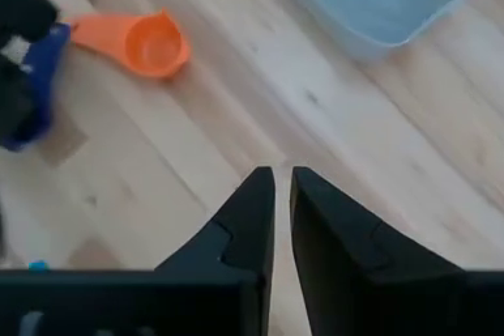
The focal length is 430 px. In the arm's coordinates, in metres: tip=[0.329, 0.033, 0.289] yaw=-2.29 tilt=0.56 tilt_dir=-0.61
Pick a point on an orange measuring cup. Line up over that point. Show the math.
Orange measuring cup: at (142, 41)
Going straight down, the gripper lands at: (279, 197)
Error right in the image ≈ -0.132 m
Error up in the image ≈ 0.152 m
Image right, in the arm's axes = (cos(yaw), sin(yaw)) = (cos(-2.29), sin(-2.29)) = (-0.659, -0.752)
Image up, in the arm's axes = (-sin(yaw), cos(yaw)) = (0.752, -0.659)
Move = error right × image right + error up × image up = -0.132 × (-0.659, -0.752) + 0.152 × (0.752, -0.659) = (0.201, -0.001) m
Target = tip + move = (0.329, 0.033) + (0.201, -0.001) = (0.530, 0.032) m
Length of the move = √(0.201² + (-0.001)²) = 0.201 m
Lined up already (within 0.02 m)? 0.201 ≥ 0.02, so no
